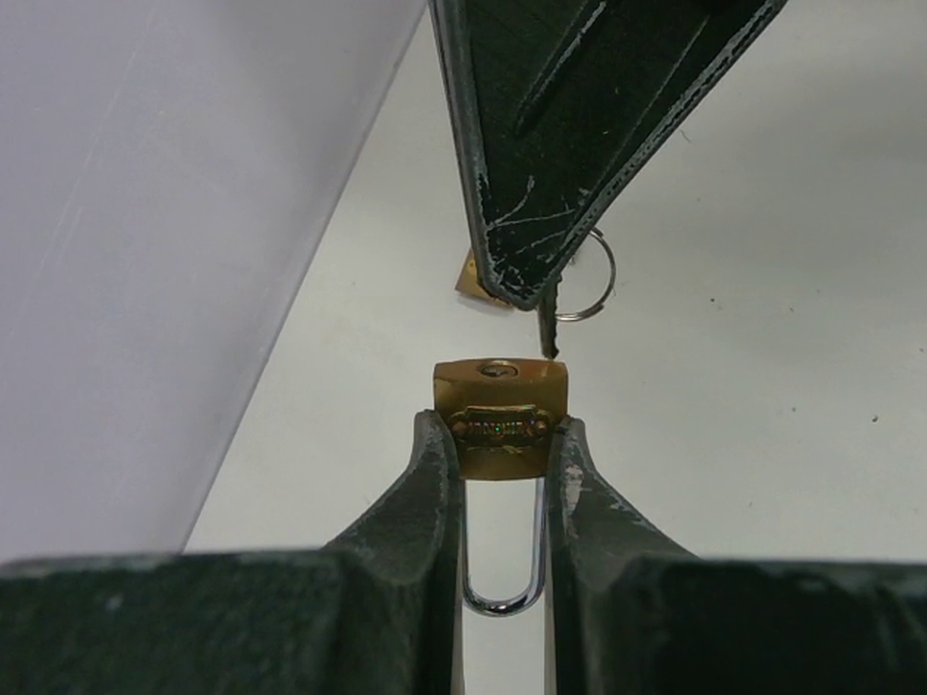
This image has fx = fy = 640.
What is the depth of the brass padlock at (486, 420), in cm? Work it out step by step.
Physical size ≈ 2.5 cm
Edge pixels: (445, 420), (562, 420)
Apparent size = 562 - 445 = 117 px
Distance = focal length · physical size / apparent size = 640 · 2.5 / 117 = 13.7 cm
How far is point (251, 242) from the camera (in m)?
0.717
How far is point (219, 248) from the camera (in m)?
0.694
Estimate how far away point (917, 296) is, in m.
0.391
